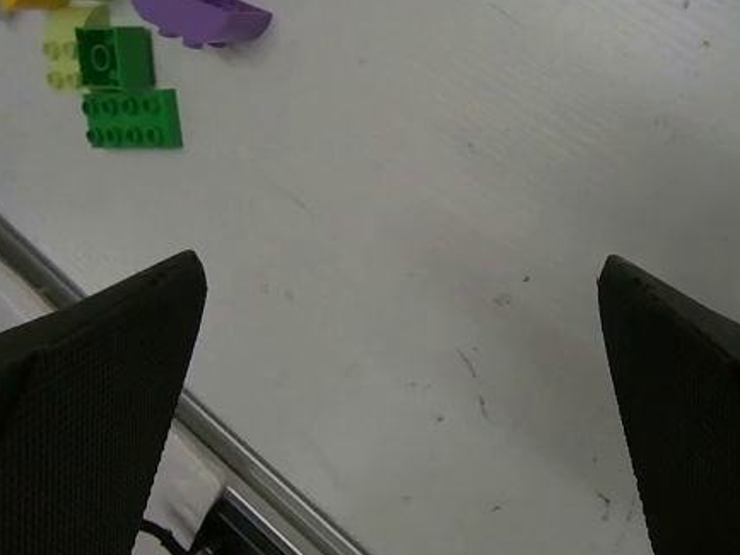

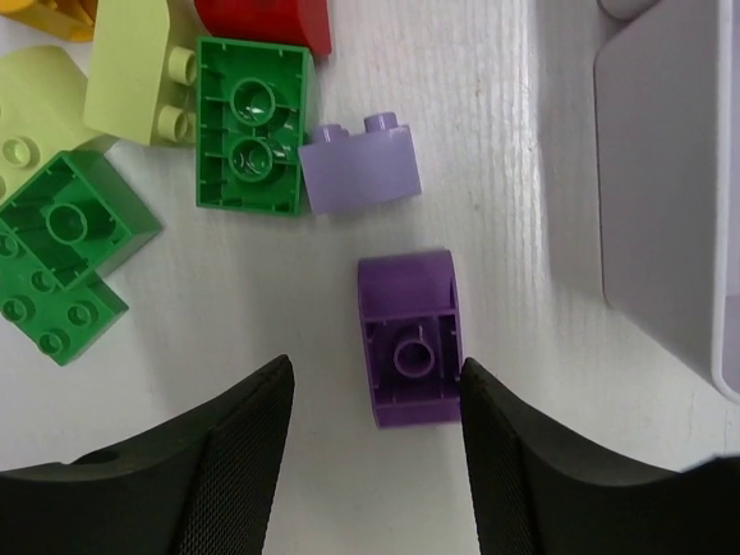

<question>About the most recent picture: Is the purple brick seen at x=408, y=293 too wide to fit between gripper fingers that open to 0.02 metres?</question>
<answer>Yes.</answer>
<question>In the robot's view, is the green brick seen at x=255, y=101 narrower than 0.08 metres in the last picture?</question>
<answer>Yes.</answer>
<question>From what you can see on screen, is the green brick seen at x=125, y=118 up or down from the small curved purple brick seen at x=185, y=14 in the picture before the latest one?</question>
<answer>Down.</answer>
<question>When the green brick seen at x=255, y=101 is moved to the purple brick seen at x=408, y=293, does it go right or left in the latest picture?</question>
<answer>Right.</answer>
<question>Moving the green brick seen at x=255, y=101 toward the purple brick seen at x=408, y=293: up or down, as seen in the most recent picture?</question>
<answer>Down.</answer>
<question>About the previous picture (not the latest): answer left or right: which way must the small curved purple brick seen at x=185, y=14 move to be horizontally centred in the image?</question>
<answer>Right.</answer>
